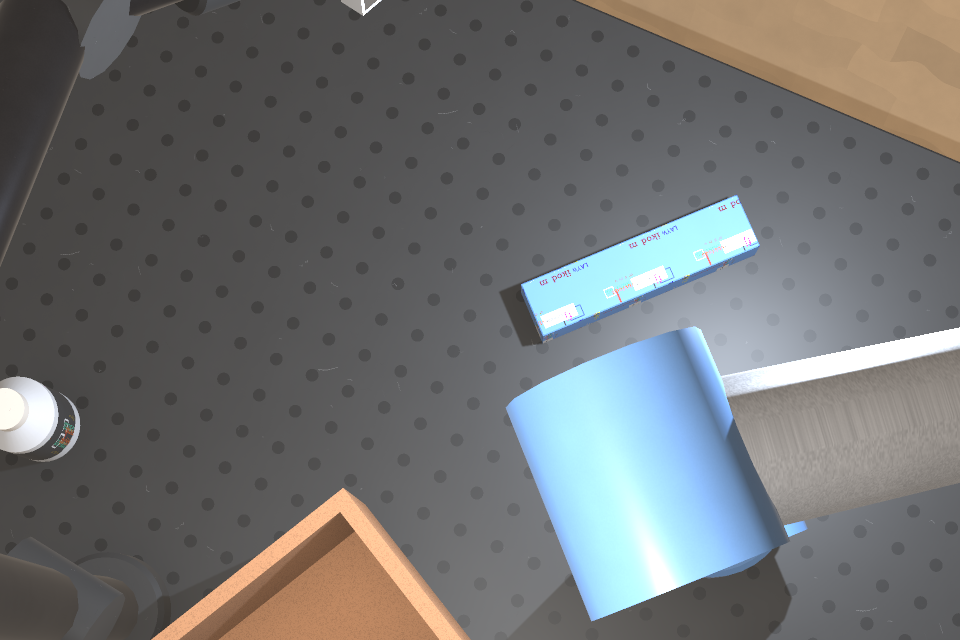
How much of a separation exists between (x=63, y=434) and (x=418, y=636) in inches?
12.11

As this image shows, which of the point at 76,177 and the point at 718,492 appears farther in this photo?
the point at 76,177

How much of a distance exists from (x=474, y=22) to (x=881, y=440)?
2.421 ft

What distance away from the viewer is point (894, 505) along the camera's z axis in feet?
4.682

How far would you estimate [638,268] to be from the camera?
142.4 cm

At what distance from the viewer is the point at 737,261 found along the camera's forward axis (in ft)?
4.776

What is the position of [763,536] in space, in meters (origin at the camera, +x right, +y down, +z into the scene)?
(0.121, 0.092, 0.801)

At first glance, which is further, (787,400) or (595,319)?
(595,319)

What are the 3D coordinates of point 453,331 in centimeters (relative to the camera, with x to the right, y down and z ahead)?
(-2.1, 0.9, 145.8)

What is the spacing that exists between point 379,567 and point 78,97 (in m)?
0.445

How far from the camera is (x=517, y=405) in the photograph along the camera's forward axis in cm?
82.6

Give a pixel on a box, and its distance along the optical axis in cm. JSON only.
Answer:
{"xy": [639, 268], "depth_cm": 142.4}

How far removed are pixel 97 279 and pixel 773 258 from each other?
1.735 ft

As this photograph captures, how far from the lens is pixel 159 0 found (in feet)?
3.447

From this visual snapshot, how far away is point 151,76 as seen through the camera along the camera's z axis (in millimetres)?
1499

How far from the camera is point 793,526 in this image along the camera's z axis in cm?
129.8

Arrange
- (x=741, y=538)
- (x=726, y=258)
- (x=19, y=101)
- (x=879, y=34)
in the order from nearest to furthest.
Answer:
(x=741, y=538), (x=19, y=101), (x=726, y=258), (x=879, y=34)

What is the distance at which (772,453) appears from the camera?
0.824 m
